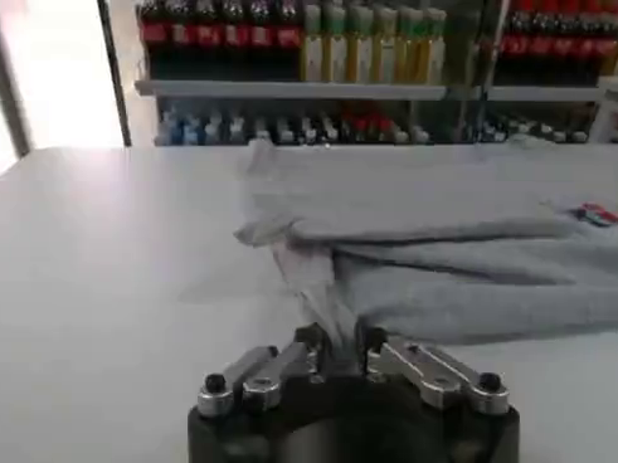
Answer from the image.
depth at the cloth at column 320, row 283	25 centimetres
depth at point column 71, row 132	182 centimetres
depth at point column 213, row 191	39 centimetres
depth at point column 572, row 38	124 centimetres
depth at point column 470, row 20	112 centimetres
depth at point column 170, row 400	19 centimetres
